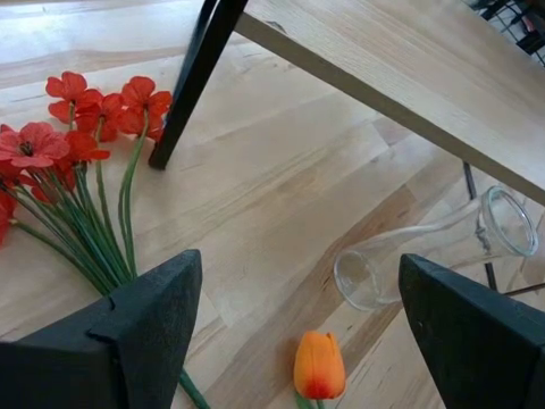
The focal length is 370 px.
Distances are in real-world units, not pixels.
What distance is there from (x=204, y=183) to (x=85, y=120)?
0.319ft

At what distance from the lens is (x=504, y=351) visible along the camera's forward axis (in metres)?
0.07

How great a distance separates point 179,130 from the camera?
244 millimetres

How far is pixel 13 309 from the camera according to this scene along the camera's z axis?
0.671ft

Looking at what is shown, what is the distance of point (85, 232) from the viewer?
0.737 ft

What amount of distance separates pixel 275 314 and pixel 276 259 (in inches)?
1.73

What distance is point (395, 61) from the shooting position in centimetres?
22.2

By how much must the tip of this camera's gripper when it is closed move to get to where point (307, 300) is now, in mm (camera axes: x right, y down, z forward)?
(18, 58, 190)

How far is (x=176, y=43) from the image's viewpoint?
0.35 m

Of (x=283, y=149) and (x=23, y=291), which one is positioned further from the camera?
(x=283, y=149)

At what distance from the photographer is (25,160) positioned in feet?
0.63

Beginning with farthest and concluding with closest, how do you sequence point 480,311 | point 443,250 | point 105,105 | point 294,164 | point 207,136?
point 294,164 > point 207,136 > point 443,250 > point 105,105 > point 480,311

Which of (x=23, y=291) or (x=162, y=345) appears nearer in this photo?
(x=162, y=345)

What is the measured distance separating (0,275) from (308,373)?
0.20 metres

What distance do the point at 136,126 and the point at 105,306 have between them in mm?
231

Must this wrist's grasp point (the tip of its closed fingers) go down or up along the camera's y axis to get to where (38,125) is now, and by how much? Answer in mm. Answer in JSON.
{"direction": "up", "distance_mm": 64}

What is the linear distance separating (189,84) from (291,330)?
19.0 centimetres

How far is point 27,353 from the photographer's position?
0.134ft

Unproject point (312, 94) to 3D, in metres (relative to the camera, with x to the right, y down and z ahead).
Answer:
(0.045, -0.123, 0.414)

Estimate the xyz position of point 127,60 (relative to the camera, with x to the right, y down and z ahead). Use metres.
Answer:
(-0.123, -0.122, 0.313)

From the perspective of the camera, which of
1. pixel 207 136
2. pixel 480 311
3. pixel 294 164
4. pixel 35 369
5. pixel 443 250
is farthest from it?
pixel 294 164

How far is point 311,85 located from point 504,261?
34.2 cm

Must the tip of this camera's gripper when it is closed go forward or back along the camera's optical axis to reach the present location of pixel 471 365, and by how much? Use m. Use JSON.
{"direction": "back", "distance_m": 0.035}

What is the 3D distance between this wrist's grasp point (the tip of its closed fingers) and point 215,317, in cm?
16.8

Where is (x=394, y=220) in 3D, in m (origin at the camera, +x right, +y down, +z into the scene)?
(0.131, 0.018, 0.394)

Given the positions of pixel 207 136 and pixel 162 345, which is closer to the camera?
pixel 162 345

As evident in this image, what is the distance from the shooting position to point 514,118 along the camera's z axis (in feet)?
0.94
